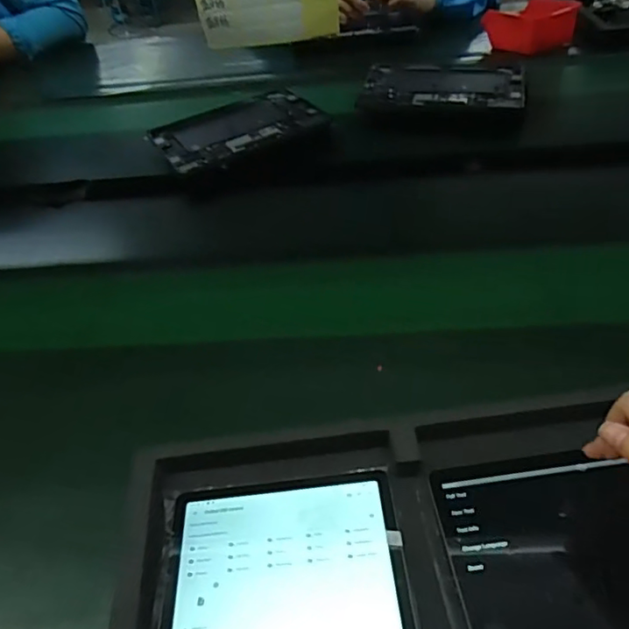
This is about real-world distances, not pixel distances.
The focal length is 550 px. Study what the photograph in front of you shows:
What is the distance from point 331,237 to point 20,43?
0.907 m

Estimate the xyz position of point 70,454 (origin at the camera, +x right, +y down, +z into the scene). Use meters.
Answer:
(-0.294, 0.168, 0.658)

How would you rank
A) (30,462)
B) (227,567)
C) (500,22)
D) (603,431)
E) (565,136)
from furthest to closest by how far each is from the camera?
(565,136), (500,22), (30,462), (227,567), (603,431)

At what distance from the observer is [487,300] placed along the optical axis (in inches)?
34.71

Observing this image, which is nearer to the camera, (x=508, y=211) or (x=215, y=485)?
(x=215, y=485)

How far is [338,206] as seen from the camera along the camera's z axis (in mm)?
877

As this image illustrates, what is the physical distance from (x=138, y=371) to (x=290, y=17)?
1.568ft

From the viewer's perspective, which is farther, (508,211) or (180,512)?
(508,211)

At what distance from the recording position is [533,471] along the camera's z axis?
420 millimetres

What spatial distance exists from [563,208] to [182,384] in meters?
0.613

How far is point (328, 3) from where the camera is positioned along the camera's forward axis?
34.7 centimetres

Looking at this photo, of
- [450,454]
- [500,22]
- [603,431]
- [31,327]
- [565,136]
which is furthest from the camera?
[565,136]

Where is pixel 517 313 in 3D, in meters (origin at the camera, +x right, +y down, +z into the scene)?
(0.323, -0.002, 0.870)

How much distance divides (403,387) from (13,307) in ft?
1.925

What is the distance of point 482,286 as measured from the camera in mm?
880

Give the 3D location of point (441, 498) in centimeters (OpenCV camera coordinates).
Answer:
(9.4, 13.7, 40.7)

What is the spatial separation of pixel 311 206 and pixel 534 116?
1.773 feet

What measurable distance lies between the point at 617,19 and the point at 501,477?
0.995 m

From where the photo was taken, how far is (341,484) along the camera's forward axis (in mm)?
425

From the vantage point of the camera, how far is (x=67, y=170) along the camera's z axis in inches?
52.63

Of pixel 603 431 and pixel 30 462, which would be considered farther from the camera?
pixel 30 462

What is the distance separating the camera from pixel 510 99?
2.703 feet

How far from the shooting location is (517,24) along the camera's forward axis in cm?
96.8
